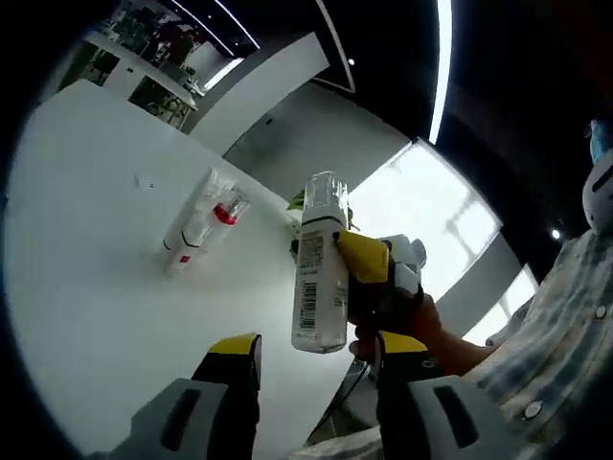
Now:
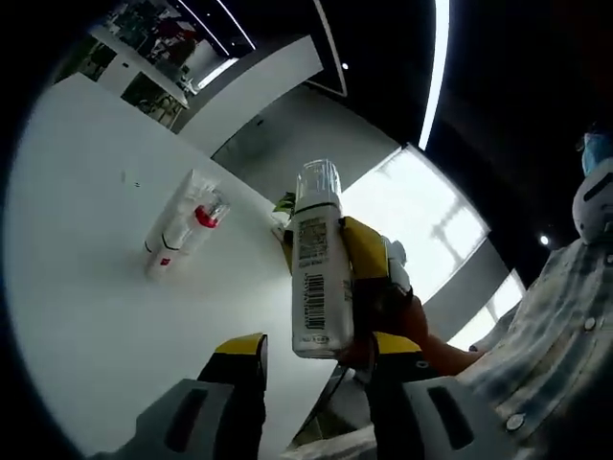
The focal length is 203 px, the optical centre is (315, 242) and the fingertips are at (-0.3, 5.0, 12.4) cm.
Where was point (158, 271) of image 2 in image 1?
[177, 269]
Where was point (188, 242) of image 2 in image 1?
[207, 240]
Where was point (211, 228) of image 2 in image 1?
[230, 225]
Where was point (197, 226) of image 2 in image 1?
[217, 223]
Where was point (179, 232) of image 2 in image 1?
[199, 229]
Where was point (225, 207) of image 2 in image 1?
[244, 204]
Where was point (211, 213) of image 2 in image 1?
[230, 210]
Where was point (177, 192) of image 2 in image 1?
[195, 191]
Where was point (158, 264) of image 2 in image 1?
[177, 262]
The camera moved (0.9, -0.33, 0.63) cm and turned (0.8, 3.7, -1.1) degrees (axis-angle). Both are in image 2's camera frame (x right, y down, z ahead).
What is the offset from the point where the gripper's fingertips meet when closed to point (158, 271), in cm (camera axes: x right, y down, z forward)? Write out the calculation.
Same point in image 1: (177, 269)
Lens distortion: too large to triangulate
Depth: about 23.9 cm
Right of the camera: about -24.0 cm
Down from the camera: about 4.4 cm
Offset = (right, down, depth) - fingertips = (-24.0, 4.4, 23.9) - (-0.3, 5.0, 12.4) = (-23.7, -0.6, 11.5) cm
Between the fingers? no
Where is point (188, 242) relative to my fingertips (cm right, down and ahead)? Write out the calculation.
Same point in image 1: (207, 240)
Lens distortion: too large to triangulate
Depth: about 27.9 cm
Right of the camera: about -20.4 cm
Down from the camera: about 0.0 cm
Offset = (right, down, depth) - fingertips = (-20.4, 0.0, 27.9) - (-0.3, 5.0, 12.4) = (-20.1, -5.0, 15.5) cm
Between the fingers? no
